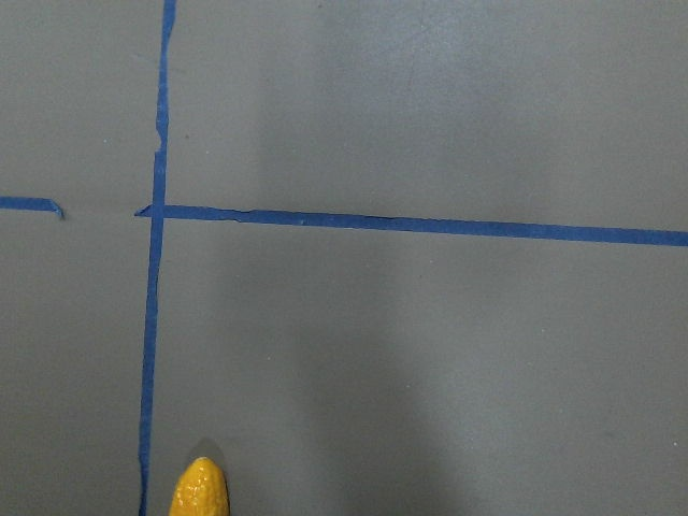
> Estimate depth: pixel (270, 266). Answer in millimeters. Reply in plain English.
The camera is separated from pixel (270, 266) by 373 millimeters.
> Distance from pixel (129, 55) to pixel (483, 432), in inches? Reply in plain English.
The real-world distance between pixel (483, 432) and pixel (129, 55) is approximately 15.3 inches.
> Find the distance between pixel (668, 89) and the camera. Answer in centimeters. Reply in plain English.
The distance between the lens and pixel (668, 89) is 33.6 centimeters.
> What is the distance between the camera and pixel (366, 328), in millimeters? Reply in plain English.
Relative to the camera, pixel (366, 328) sits at a depth of 366 millimeters.
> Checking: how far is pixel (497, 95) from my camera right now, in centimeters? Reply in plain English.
From where the picture was taken, pixel (497, 95) is about 35.0 centimeters away.
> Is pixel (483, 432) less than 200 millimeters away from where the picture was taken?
no
